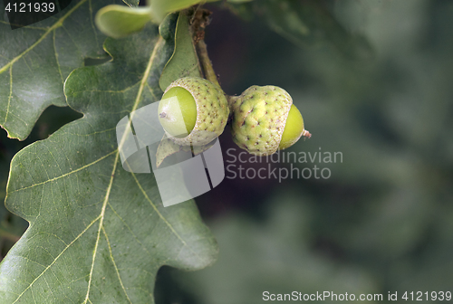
(1) If I'm looking through this camera, how far away is the green acorn seen at column 265, row 120 in cm?
Solution: 9.6 cm
(2) Give your best guess for how wide the green acorn seen at column 265, row 120 is. Measure in cm.
Solution: 1.6 cm
